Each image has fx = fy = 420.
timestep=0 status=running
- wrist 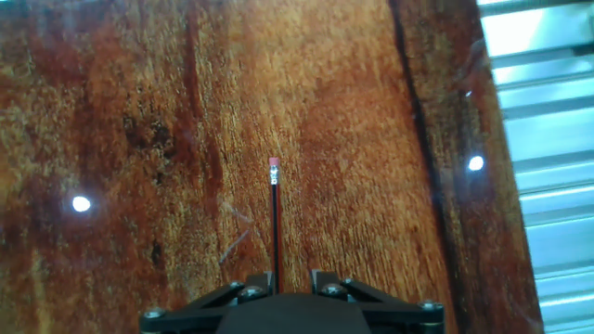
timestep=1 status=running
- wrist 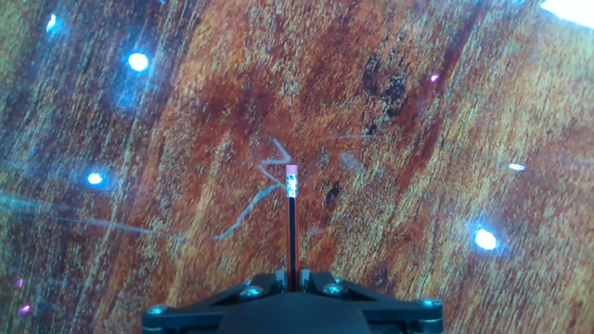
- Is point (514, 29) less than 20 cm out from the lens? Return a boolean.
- False
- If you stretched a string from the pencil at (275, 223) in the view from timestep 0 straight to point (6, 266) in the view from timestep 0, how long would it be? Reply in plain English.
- In the real scene, the pencil at (275, 223) in the view from timestep 0 and point (6, 266) in the view from timestep 0 are separated by 20.3 cm, point to point.
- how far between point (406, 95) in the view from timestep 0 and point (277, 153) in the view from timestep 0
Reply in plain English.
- Measured point to point, point (406, 95) in the view from timestep 0 and point (277, 153) in the view from timestep 0 are 10.6 cm apart.
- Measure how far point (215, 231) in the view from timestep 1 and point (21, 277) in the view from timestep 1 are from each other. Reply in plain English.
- Measured in 3D, the distance from point (215, 231) in the view from timestep 1 to point (21, 277) in the view from timestep 1 is 16.0 cm.
